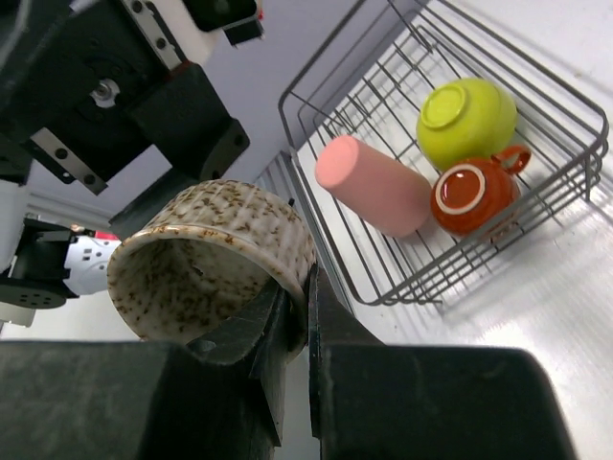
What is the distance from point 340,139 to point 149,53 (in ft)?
0.744

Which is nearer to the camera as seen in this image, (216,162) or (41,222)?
(216,162)

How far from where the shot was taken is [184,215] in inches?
4.72

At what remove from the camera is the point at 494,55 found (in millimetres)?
471

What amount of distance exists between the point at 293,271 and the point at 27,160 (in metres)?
0.272

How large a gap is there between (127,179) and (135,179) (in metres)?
0.014

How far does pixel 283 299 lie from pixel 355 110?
57.9 centimetres

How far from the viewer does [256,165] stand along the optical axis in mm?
782

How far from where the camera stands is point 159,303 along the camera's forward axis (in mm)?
152

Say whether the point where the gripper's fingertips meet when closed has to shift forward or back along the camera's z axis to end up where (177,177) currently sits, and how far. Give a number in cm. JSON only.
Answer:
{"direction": "forward", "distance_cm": 7.2}

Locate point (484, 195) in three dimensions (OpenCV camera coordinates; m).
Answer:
(0.154, -0.029, 0.339)

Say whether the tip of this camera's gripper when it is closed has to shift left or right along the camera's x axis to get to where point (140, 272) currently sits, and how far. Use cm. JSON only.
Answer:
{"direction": "left", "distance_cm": 6.1}

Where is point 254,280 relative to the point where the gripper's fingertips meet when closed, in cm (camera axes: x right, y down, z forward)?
(-2.0, 0.4, 1.2)

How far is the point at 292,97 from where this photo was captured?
0.686 meters

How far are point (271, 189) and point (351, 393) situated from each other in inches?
28.99

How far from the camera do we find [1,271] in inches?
15.57

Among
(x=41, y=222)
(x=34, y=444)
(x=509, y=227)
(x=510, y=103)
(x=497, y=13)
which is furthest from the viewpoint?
(x=497, y=13)

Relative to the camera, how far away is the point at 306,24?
606 millimetres

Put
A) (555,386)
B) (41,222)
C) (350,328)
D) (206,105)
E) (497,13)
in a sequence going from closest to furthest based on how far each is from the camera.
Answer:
(350,328) < (206,105) < (555,386) < (41,222) < (497,13)

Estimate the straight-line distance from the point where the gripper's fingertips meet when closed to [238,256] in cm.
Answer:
2.8

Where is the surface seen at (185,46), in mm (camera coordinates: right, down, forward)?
(-75, -105, 217)

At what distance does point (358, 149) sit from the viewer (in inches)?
14.93

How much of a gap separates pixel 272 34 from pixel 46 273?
1.541 feet

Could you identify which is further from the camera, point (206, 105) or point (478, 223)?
point (478, 223)

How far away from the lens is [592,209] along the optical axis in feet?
1.134

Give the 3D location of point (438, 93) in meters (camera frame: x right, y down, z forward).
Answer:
(0.136, -0.148, 0.411)
